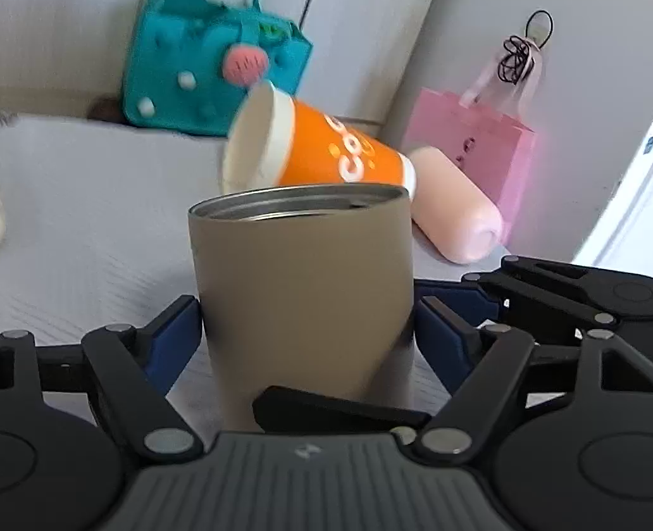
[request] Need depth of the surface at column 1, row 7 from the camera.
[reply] Roughly 568 millimetres.
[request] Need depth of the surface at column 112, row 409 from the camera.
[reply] Roughly 69 millimetres.
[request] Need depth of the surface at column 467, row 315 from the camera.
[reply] Roughly 186 millimetres.
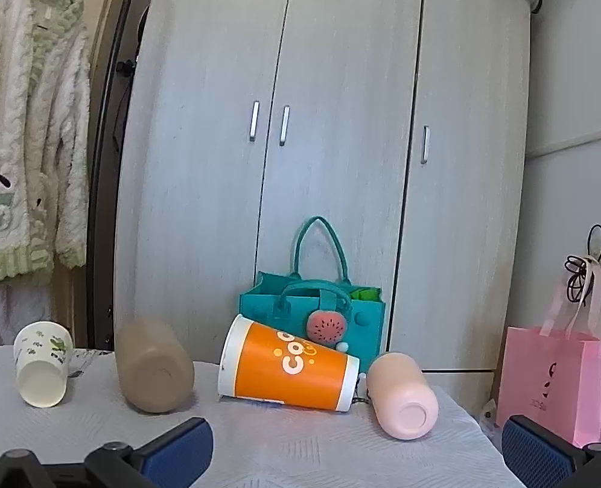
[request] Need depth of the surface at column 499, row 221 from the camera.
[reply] Roughly 1138 millimetres.
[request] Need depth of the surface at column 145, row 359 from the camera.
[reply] Roughly 378 millimetres.
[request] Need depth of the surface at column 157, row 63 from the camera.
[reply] Roughly 999 millimetres.
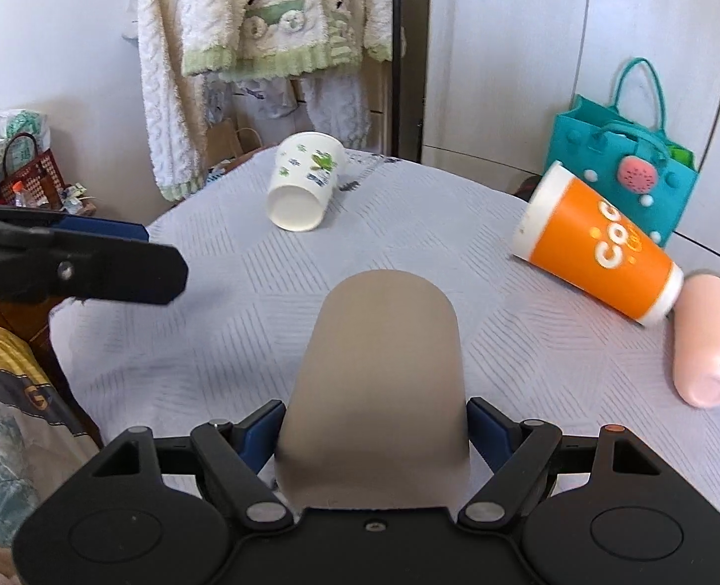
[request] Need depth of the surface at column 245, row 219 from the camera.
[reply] Roughly 338 millimetres.
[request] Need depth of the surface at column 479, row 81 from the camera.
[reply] Roughly 724 millimetres.
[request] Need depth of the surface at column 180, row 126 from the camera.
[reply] Roughly 749 millimetres.
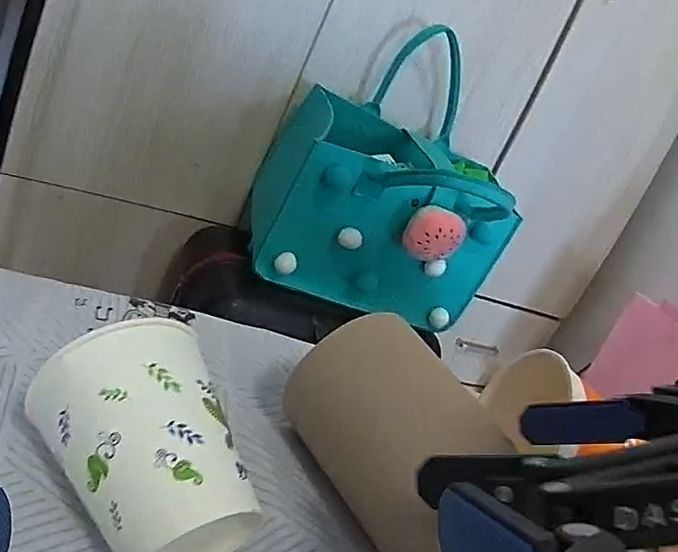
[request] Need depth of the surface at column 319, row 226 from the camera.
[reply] Roughly 745 millimetres.
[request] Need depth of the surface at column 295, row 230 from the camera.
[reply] Roughly 747 millimetres.
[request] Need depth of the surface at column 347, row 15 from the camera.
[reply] Roughly 811 millimetres.
